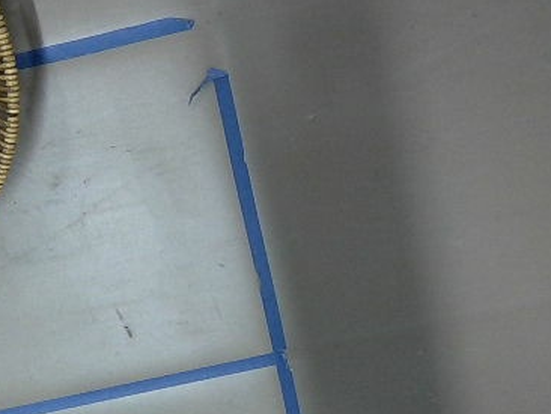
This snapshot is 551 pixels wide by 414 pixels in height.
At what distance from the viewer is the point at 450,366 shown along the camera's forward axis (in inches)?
20.18

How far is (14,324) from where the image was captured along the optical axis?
18.85 inches

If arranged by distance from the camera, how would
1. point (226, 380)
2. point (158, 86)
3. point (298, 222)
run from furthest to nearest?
point (226, 380), point (298, 222), point (158, 86)

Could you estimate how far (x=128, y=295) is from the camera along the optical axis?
0.48m

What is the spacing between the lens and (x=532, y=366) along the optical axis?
0.52 m

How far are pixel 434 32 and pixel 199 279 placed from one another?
220 millimetres

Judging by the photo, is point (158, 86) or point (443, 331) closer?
point (158, 86)

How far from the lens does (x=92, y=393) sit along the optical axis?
1.639 ft

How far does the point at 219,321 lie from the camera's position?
489mm

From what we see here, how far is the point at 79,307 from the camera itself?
1.570 ft

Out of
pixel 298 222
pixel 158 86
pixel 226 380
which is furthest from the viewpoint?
pixel 226 380

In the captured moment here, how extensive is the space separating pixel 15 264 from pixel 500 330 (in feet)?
1.12

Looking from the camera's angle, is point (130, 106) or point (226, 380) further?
point (226, 380)

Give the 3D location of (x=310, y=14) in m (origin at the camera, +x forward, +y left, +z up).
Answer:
(0.432, -0.021, 0.117)

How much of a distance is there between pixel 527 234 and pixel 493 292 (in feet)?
0.15

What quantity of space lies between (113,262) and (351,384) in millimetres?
193

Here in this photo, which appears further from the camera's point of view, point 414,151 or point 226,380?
point 226,380

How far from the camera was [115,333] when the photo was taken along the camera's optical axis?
0.49 metres

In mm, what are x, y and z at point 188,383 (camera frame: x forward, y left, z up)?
(502, 62, -127)

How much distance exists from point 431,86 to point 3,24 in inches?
10.16

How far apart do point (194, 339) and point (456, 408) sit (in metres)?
0.20

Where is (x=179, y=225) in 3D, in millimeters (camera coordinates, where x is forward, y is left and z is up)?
(466, 64, -12)

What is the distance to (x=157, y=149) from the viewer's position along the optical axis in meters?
0.45
